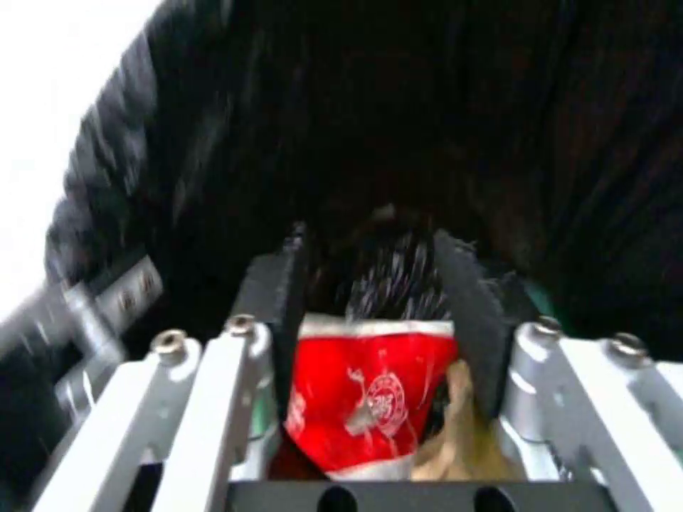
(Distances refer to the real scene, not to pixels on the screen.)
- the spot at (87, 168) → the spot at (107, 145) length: 0.4 in
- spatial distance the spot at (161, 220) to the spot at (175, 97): 1.6 in
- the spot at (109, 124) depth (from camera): 5.2 in
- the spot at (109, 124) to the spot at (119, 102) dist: 0.3 in
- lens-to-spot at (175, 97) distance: 5.7 in
